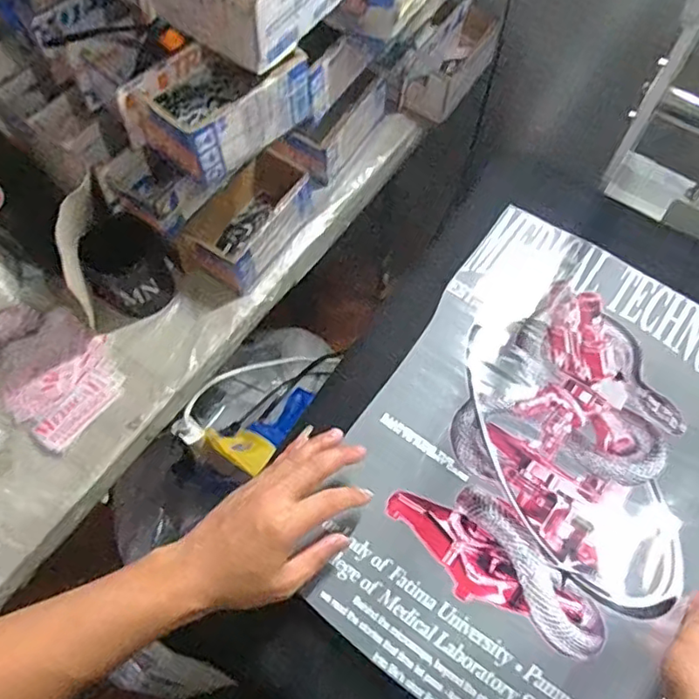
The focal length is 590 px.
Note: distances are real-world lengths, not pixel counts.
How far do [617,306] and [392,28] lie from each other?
1.311 feet

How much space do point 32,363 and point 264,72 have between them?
17.12 inches

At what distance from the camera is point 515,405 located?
1.771ft

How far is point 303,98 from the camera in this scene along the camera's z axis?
0.635 meters

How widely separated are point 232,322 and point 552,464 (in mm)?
416

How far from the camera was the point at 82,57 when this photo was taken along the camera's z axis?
23.68 inches

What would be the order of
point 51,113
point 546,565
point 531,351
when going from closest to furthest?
point 546,565, point 531,351, point 51,113

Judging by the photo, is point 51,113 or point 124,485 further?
point 124,485

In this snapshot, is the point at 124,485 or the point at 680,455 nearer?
the point at 680,455

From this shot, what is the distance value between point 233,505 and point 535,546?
250 millimetres

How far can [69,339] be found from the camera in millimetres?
718

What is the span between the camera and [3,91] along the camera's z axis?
704 millimetres

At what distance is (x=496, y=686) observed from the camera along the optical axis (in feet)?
1.420

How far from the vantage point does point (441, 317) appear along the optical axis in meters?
0.583

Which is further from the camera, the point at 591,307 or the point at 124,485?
the point at 124,485

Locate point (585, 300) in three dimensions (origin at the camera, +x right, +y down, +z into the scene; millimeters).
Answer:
(237, -49, 588)

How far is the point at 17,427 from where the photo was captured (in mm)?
683

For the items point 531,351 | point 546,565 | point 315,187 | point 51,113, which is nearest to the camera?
point 546,565

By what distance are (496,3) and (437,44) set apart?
10.2 centimetres

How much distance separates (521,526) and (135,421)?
43.8 centimetres

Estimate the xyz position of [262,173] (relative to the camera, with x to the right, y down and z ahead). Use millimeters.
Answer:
(-114, -230, 779)

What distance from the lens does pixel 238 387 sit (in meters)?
0.883

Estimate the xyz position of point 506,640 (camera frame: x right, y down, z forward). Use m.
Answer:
(0.121, 0.224, 0.444)
